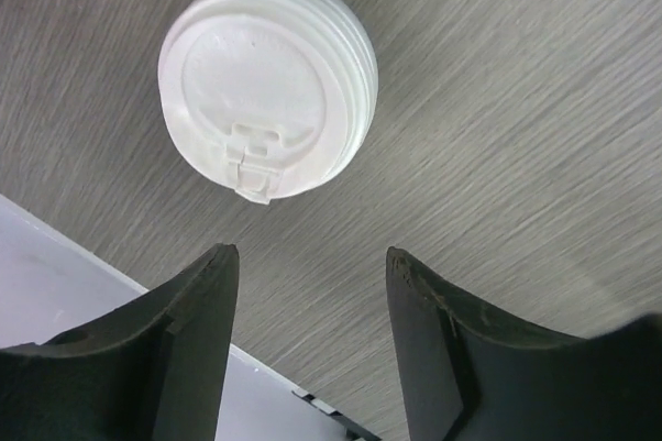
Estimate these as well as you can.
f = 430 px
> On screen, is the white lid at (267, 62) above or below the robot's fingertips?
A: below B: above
B
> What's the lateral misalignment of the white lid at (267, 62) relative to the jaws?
16 mm to the left
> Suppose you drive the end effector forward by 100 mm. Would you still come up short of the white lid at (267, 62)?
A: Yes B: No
B
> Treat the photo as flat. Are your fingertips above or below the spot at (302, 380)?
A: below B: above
B
